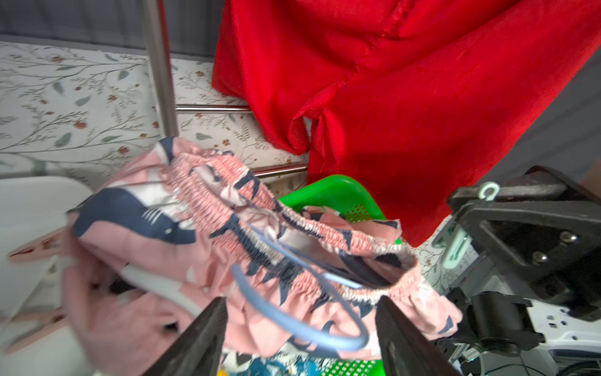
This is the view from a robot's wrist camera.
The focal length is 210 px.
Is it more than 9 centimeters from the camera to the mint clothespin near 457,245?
Yep

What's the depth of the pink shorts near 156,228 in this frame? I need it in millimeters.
168

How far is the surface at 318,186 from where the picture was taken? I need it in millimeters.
361

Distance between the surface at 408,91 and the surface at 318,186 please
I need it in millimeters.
188

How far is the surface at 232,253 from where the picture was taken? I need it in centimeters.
17.7

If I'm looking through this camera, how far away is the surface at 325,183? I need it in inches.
14.6

